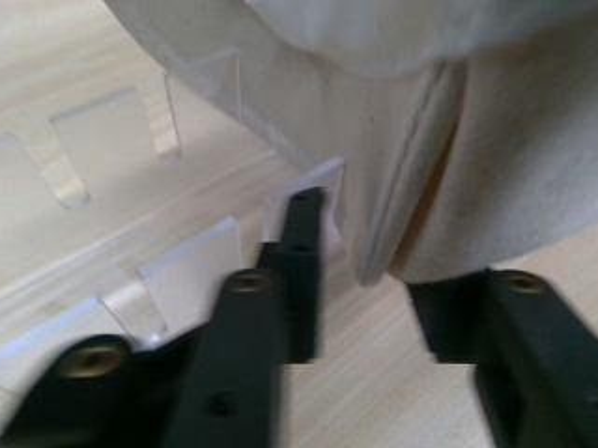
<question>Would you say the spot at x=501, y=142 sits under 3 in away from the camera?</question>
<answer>Yes.</answer>
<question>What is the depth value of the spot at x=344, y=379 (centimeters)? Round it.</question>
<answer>Around 16 cm.</answer>
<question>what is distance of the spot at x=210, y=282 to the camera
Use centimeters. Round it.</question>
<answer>Around 13 cm.</answer>
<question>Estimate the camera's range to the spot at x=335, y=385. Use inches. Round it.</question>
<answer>Around 6 in.</answer>
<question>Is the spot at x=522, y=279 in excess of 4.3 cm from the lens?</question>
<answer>Yes.</answer>
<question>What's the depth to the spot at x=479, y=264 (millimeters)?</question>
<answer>Around 80 mm.</answer>
